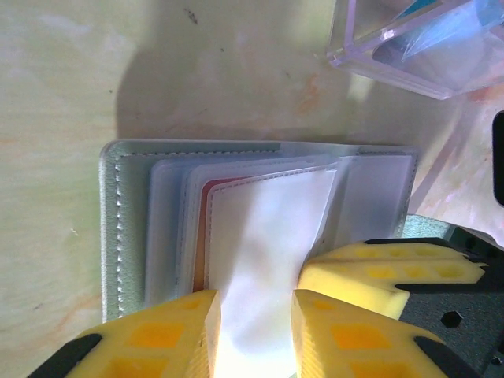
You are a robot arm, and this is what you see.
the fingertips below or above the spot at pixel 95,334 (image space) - above
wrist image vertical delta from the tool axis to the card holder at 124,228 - 2.5 cm up
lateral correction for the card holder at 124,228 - left
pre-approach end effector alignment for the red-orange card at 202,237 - 1.5 cm to the left and 1.9 cm up
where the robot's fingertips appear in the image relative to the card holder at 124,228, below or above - below
